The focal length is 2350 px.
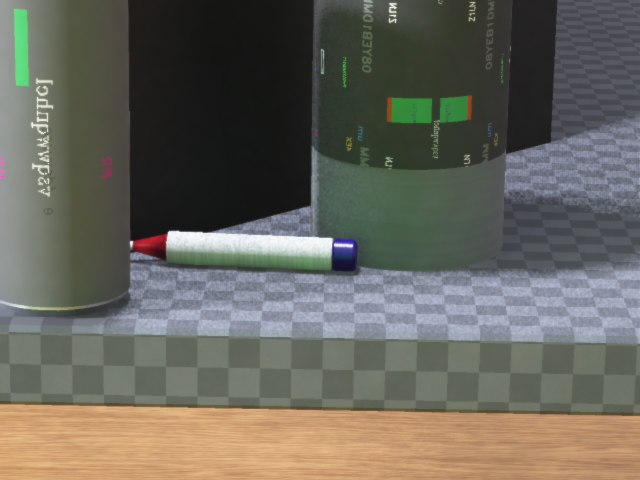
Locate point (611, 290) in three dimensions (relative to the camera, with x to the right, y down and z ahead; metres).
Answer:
(0.109, 0.019, 0.875)

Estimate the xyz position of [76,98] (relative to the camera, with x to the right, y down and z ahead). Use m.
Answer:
(-0.084, -0.049, 0.811)

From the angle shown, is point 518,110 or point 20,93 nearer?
point 20,93

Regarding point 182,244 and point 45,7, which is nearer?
point 45,7

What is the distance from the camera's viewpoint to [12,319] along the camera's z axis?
2.734ft

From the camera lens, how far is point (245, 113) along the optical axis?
3.075 ft

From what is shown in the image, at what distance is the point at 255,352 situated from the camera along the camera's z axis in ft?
2.716

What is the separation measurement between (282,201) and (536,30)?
16.5cm

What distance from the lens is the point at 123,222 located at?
84.0 centimetres

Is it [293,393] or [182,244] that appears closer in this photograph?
[293,393]

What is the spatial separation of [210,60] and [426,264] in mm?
117

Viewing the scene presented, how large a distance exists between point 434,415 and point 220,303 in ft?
5.855

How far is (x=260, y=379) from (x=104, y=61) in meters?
0.125

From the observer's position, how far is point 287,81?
3.117ft

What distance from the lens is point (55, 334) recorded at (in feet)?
2.712

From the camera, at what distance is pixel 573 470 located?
97.54 inches

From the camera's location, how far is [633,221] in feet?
3.155

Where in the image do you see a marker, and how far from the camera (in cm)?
(251, 251), 88.8 cm
